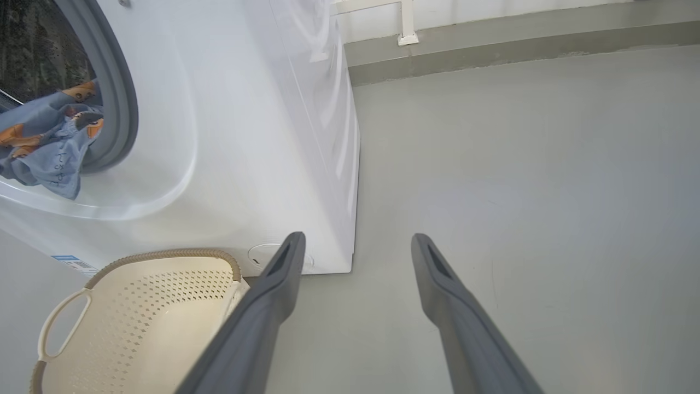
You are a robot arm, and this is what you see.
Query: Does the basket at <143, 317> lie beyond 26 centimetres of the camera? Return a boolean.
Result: true
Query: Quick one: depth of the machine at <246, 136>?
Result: 25.5 centimetres
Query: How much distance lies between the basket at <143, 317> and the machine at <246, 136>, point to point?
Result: 46.8 centimetres
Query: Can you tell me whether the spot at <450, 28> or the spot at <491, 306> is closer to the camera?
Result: the spot at <491, 306>
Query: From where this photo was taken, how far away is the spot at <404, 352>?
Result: 37.4 centimetres
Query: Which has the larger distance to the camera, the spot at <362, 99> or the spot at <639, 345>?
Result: the spot at <362, 99>
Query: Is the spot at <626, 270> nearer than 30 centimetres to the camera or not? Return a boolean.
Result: false
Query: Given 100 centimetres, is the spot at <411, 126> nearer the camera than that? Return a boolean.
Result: true
